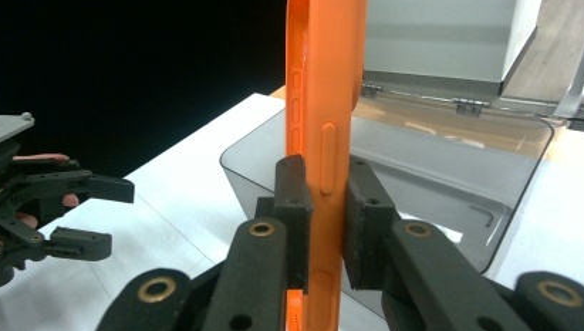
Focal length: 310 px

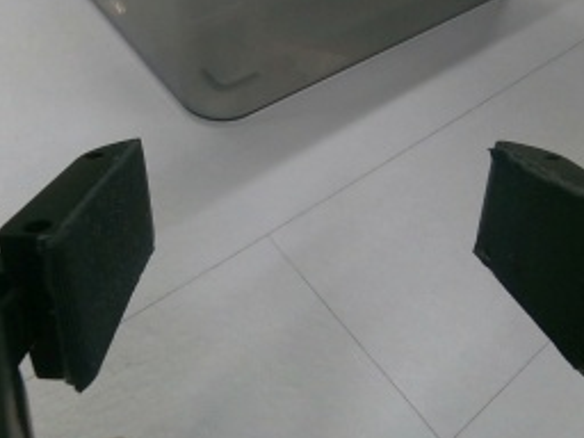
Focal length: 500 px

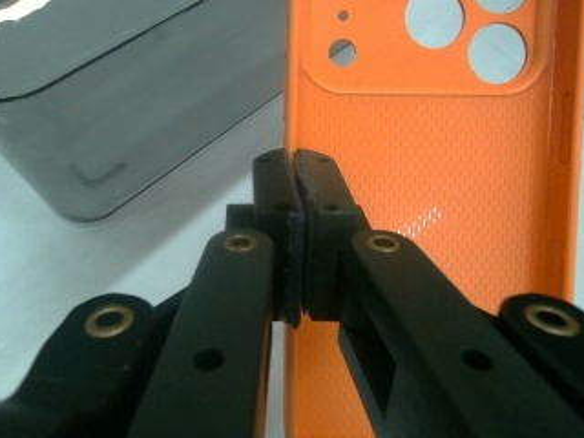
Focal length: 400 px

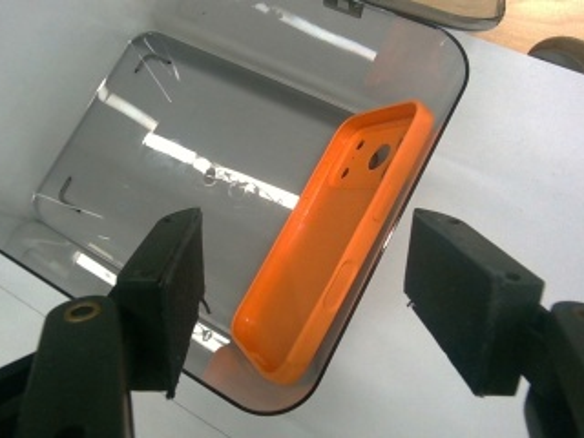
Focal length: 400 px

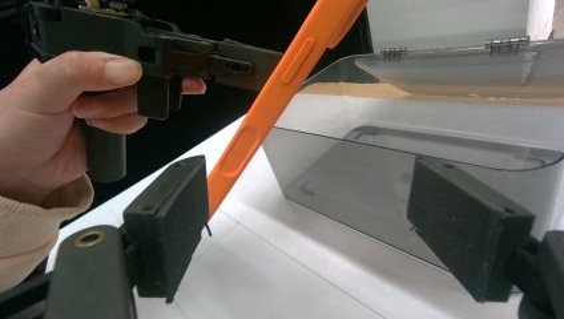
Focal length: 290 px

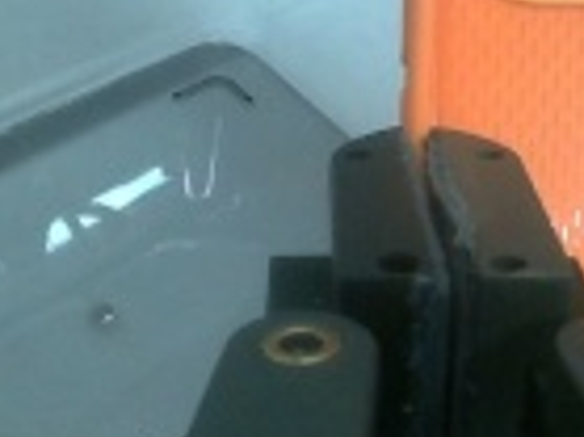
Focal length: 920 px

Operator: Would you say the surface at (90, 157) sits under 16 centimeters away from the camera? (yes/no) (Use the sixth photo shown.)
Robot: No.
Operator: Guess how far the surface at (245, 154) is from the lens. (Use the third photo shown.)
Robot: About 22.3 centimeters.
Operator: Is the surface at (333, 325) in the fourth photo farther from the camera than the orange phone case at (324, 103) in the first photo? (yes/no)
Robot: Yes.
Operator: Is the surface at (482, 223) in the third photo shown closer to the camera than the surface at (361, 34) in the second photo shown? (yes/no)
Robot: Yes.
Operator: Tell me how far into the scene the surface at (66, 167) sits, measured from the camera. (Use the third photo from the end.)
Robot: About 27.6 centimeters.
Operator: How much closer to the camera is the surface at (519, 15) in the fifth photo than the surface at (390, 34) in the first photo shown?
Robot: 43.6 centimeters.
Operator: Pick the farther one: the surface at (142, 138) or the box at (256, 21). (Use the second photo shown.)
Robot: The surface at (142, 138).
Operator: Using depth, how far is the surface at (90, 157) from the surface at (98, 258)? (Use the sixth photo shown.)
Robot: About 4.2 centimeters.
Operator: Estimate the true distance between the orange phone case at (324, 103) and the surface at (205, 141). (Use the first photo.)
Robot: About 47.0 centimeters.
